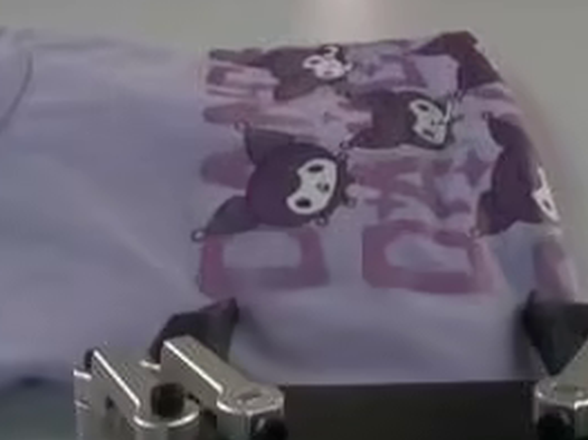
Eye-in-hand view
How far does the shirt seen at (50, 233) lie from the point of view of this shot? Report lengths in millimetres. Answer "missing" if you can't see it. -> 255
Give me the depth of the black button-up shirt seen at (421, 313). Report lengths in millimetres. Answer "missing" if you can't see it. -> missing
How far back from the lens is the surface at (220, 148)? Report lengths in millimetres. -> 275
